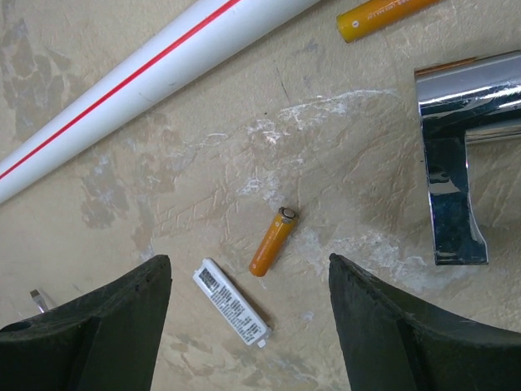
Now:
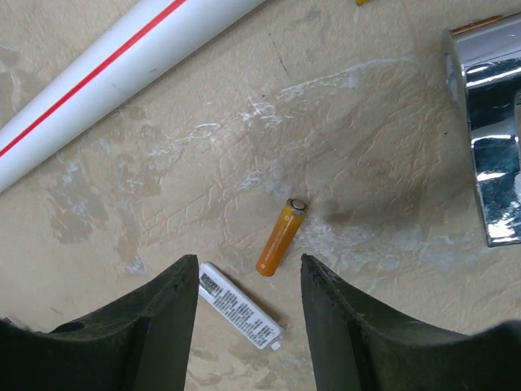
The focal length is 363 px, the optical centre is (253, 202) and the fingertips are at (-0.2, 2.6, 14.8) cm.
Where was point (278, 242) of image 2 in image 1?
[269, 246]
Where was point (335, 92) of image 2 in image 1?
[327, 116]
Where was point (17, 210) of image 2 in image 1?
[55, 194]
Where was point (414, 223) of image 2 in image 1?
[392, 241]
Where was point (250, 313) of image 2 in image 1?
[242, 309]
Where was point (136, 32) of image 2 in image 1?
[161, 51]
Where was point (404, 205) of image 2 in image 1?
[383, 223]
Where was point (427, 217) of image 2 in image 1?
[403, 237]
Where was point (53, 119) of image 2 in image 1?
[89, 118]
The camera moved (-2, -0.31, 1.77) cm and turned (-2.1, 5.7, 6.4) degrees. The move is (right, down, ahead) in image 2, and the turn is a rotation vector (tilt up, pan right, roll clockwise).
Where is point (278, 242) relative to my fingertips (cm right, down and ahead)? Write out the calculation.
In image 1: (269, 246)
Lens distortion: small
Corrected for the turn = (269, 246) rotated by (2.1, -5.7, -6.4) degrees = (237, 233)
Disparity in x = 237 - 278 = -41 px
Pixels from centre = 237 - 253 = -16 px
Depth = (focal length * move right - pixels from centre * move ahead) / disparity = (363 * (-2) - (-16) * 1.77) / (-41) = (-726 - (-28.32)) / (-41) = -697.68 / (-41) = 17.0 cm
Right of the camera = (x - centre x) * depth / focal length = (278 - 253) * 17.0 / 363 = 1.2 cm
Down from the camera = (y - centre y) * depth / focal length = (242 - 202) * 17.0 / 363 = 1.9 cm
Offset = (right, down, depth) - fingertips = (1.2, 1.9, 17.0) - (-0.2, 2.6, 14.8) = (1.4, -0.7, 2.2) cm
Between the fingers? no
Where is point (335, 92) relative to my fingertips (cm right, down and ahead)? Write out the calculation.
In image 1: (327, 116)
Lens distortion: small
Corrected for the turn = (327, 116) rotated by (2.1, -5.7, -6.4) degrees = (280, 97)
Disparity in x = 280 - 335 = -55 px
Pixels from centre = 280 - 253 = 27 px
Depth = (focal length * move right - pixels from centre * move ahead) / disparity = (363 * (-2) - 27 * 1.77) / (-55) = (-726 - 47.79) / (-55) = -773.79 / (-55) = 14.1 cm
Right of the camera = (x - centre x) * depth / focal length = (335 - 253) * 14.1 / 363 = 3.2 cm
Down from the camera = (y - centre y) * depth / focal length = (92 - 202) * 14.1 / 363 = -4.3 cm
Offset = (right, down, depth) - fingertips = (3.2, -4.3, 14.1) - (-0.2, 2.6, 14.8) = (3.4, -6.9, -0.7) cm
Between the fingers? no
